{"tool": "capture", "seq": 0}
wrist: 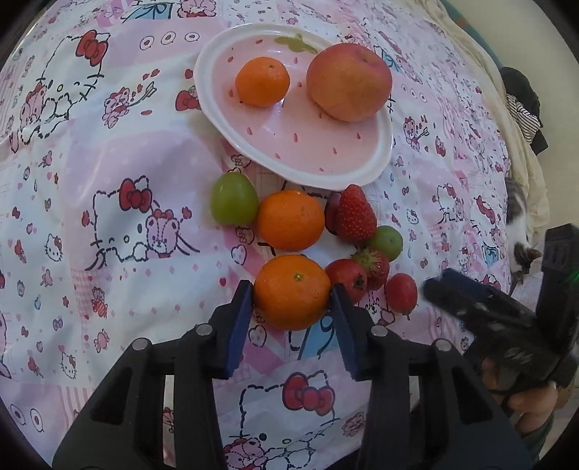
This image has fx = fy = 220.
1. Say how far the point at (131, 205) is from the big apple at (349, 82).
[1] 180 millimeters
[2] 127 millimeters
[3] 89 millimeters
1
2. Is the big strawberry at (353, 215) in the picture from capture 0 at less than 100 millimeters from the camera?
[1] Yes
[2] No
2
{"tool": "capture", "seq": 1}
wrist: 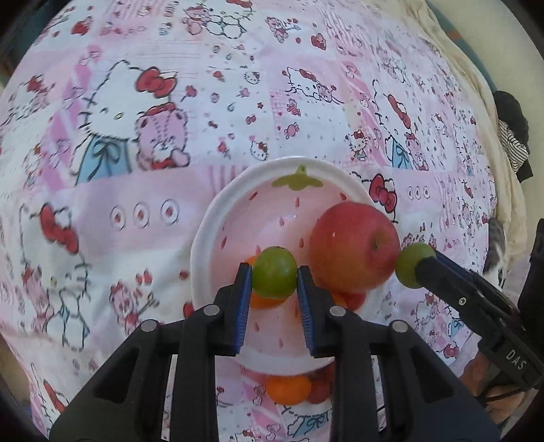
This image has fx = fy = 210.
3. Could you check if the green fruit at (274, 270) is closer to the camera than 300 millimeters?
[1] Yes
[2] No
1
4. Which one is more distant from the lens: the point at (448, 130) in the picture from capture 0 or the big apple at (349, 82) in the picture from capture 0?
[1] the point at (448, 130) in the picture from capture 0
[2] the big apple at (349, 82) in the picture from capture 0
1
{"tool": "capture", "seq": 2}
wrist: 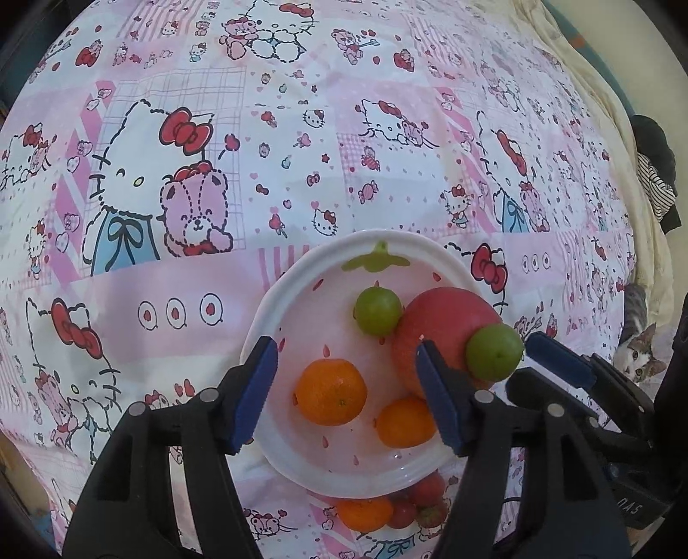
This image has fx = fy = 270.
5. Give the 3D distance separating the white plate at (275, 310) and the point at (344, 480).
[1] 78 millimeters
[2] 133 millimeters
2
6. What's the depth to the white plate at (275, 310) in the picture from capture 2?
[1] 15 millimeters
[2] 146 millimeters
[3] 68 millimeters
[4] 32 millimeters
2
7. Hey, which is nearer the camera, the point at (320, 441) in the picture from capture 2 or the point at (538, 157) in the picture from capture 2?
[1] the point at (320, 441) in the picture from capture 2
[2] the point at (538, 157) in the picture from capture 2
1
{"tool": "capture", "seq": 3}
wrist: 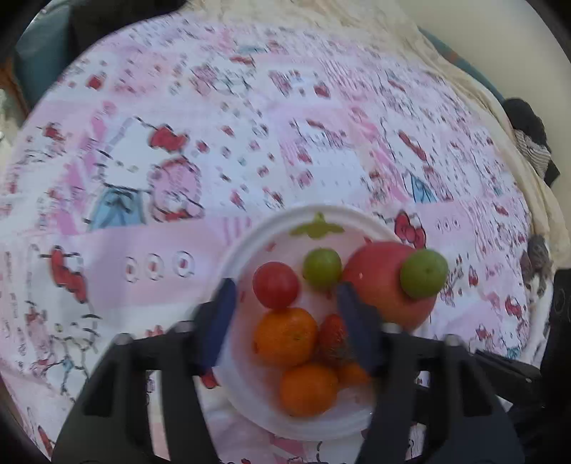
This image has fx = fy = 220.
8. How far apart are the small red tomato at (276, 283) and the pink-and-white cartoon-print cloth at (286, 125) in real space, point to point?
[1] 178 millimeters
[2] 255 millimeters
1
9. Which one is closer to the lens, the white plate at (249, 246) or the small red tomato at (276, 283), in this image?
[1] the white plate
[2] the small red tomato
2
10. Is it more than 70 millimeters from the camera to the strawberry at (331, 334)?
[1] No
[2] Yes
2
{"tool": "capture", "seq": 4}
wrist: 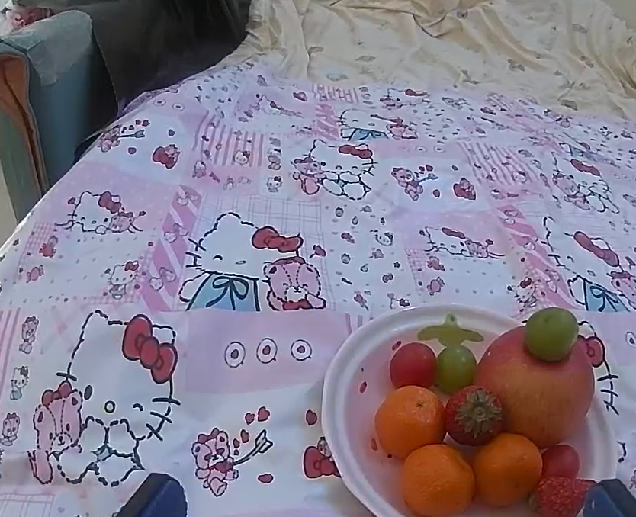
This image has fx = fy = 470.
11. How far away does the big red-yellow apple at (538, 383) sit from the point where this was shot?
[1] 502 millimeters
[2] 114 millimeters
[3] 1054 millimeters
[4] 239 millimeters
4
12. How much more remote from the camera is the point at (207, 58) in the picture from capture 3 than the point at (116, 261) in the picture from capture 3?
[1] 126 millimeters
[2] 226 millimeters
1
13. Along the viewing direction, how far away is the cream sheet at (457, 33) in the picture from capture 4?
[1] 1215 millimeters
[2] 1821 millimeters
1
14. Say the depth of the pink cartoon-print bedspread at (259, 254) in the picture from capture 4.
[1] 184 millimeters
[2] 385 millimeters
2
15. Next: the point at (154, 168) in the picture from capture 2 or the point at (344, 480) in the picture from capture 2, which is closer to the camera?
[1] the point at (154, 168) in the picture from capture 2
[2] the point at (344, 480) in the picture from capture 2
1
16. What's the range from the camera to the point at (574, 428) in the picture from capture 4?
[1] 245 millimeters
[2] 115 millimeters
1
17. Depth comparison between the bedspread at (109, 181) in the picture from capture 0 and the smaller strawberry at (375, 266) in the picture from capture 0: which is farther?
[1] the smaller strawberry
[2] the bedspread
1
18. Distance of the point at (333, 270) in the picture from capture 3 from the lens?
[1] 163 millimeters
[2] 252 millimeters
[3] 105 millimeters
1
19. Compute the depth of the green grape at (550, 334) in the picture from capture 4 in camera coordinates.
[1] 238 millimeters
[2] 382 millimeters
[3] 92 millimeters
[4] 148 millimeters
1
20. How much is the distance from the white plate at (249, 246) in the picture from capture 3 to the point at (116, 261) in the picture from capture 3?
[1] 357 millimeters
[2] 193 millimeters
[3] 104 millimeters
3
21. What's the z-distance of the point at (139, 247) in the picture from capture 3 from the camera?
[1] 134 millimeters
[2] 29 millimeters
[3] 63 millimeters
1
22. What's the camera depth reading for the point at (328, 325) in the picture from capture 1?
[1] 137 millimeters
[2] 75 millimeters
2
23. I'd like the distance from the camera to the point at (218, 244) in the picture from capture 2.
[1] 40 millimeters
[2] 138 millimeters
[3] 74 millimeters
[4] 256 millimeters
2
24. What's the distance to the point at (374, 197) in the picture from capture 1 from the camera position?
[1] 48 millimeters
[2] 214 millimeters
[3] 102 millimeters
2
